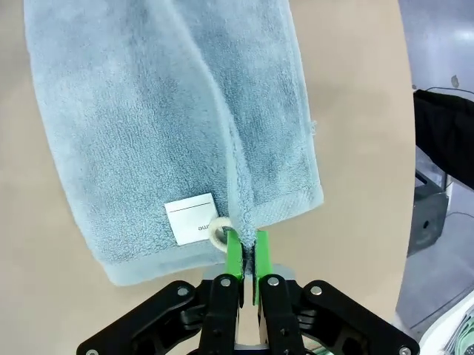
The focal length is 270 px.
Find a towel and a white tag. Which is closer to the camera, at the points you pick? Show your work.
Towel: at (172, 100), depth ≈ 16.2 cm
White tag: at (191, 214), depth ≈ 18.8 cm
Compare the depths: 16.2 < 18.8
Closer: towel
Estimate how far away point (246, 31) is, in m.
0.157
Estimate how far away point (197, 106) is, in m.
0.166
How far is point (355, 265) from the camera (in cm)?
24.4
